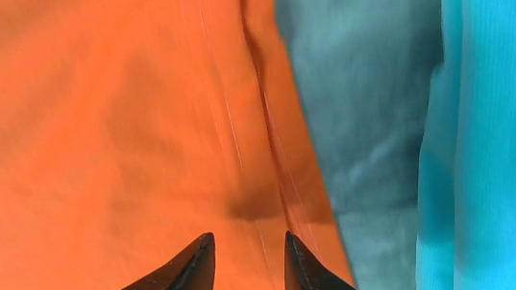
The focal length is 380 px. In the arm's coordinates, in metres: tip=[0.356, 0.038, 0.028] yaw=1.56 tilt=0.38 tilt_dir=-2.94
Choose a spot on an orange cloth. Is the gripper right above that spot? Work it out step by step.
Orange cloth: pixel (124, 116)
Going straight down, the gripper lands at: (252, 220)
Offset right in the picture ~ -0.048 m
Offset up in the picture ~ 0.045 m
Picture right, in the arm's axes = (cos(yaw), sin(yaw)) = (cos(1.56), sin(1.56)) = (0.011, 1.000)
Picture up, in the arm's axes = (-sin(yaw), cos(yaw)) = (-1.000, 0.011)
Move = offset right * picture right + offset up * picture up = -0.048 * (0.011, 1.000) + 0.045 * (-1.000, 0.011) = (-0.046, -0.048) m
Goal = tip + move = (0.356, 0.038) + (-0.046, -0.048) = (0.310, -0.010) m
Length of the move = sqrt((-0.046)**2 + (-0.048)**2) = 0.066 m
Lined up (within 0.02 m)? 0.066 >= 0.02, so no
